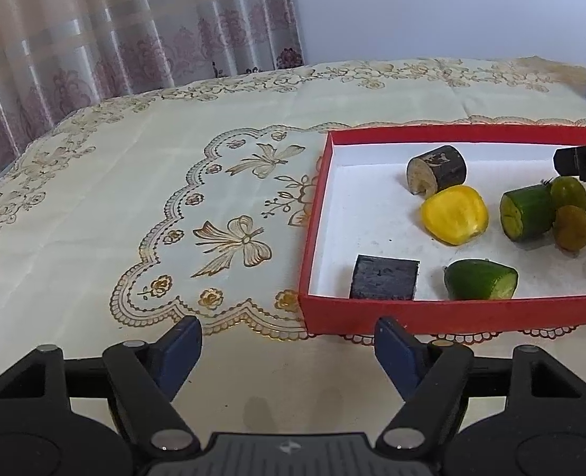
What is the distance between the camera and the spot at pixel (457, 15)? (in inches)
roughly 38.8 inches

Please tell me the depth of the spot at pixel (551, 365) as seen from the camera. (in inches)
roughly 3.1 inches

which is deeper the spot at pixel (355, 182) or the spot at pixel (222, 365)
the spot at pixel (355, 182)

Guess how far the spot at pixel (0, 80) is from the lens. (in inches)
roughly 24.0 inches

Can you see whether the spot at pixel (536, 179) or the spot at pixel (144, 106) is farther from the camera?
the spot at pixel (144, 106)

